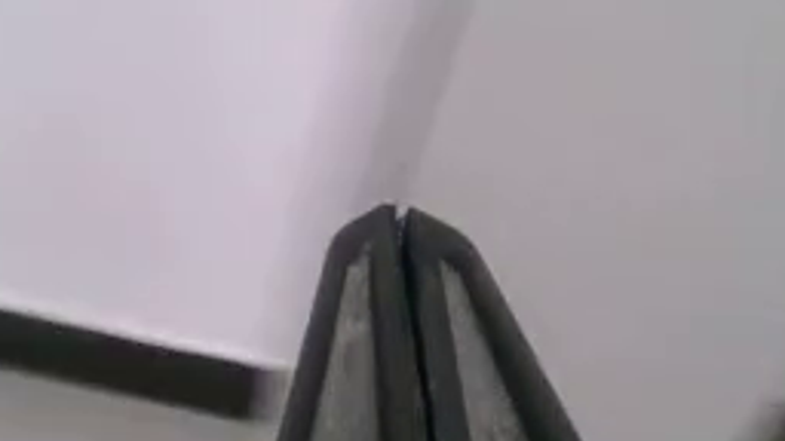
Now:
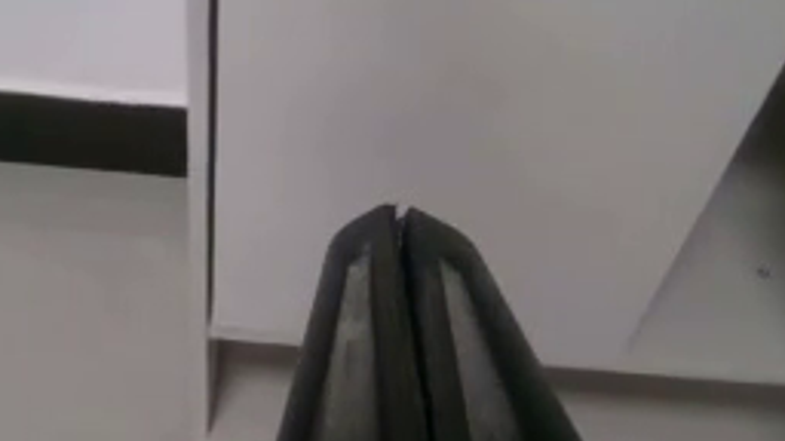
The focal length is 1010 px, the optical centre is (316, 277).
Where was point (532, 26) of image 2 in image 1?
[592, 409]
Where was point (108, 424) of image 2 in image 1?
out of view
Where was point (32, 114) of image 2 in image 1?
[131, 353]
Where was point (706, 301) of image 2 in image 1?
out of view
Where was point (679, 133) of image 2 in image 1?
out of view
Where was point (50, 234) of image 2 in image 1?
out of view
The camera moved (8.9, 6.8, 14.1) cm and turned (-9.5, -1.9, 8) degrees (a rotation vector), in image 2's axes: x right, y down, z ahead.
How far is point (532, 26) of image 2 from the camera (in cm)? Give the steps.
In image 1: (592, 409)
Lens distortion: small
With the camera's turn undone = (592, 409) rotated by (9.5, 1.9, -8) degrees = (631, 200)
Parallax in y = 200 - 26 = 174 px
Pixels from centre = 200 - 277 = -77 px
Depth = (focal length * move down - pixels from centre * move ahead) / parallax = (1010 * 6.8 - (-77) * 14.1) / 174 = (6868 - (-1085.7)) / 174 = 7953.7 / 174 = 45.7 cm
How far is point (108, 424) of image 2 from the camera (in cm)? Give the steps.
In image 1: out of view, so can't triangulate
Depth: about 74.9 cm
